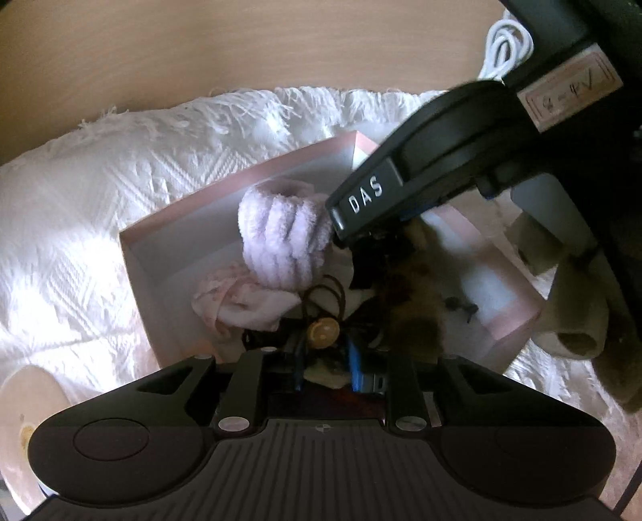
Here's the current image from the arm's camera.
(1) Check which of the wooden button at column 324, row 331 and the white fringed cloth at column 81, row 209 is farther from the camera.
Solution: white fringed cloth
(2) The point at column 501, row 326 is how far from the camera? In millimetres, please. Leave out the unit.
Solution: 193
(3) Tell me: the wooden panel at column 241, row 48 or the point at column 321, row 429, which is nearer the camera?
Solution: point at column 321, row 429
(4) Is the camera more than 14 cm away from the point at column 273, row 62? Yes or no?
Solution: yes
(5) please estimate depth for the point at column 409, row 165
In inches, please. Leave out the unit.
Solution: 4.1
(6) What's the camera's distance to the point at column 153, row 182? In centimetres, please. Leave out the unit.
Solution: 19.5
